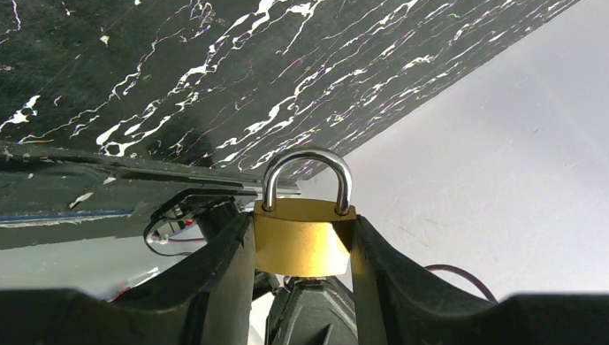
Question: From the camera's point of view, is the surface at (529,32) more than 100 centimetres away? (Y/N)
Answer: N

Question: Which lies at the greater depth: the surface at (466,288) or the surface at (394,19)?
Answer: The surface at (466,288)

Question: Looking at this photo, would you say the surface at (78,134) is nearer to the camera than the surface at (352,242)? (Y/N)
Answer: N

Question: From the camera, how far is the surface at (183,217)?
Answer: 52.1 centimetres

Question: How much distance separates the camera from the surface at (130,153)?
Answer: 32.3 centimetres

